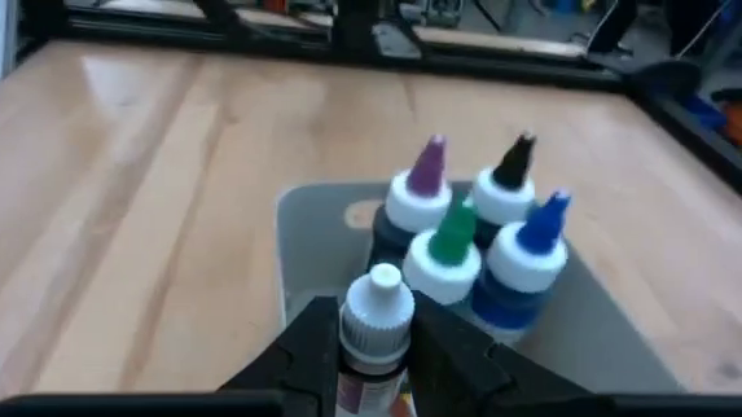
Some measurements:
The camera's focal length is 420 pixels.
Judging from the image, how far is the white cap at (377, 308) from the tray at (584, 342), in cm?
14.5
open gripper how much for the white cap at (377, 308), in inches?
0.6
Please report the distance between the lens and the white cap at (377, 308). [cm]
8.8
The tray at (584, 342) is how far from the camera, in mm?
184
